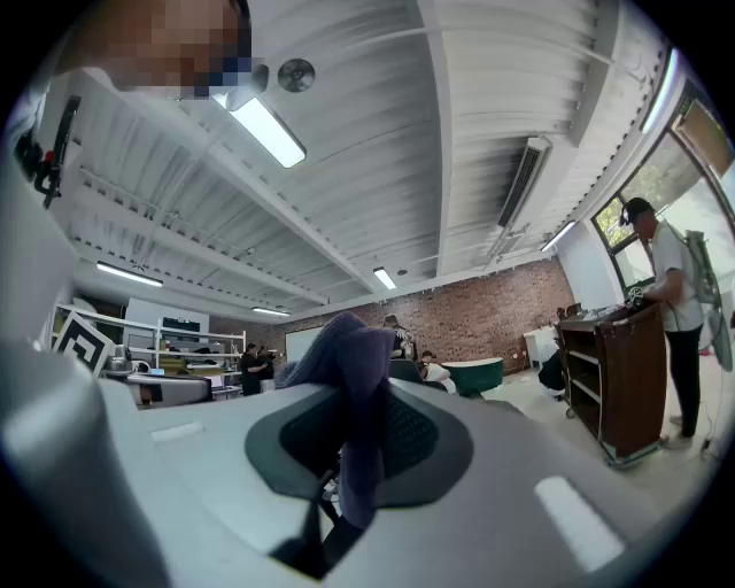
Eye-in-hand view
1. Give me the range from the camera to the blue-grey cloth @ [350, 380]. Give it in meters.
about 0.09 meters
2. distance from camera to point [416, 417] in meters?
about 0.06 meters
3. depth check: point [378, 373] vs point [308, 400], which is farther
point [378, 373]
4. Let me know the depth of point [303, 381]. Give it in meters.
about 0.09 meters
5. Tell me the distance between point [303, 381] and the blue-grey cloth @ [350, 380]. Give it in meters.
about 0.03 meters
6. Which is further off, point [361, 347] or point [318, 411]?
point [361, 347]
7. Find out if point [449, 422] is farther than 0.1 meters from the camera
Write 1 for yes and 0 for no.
0
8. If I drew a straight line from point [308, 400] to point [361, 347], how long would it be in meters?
about 0.04 meters
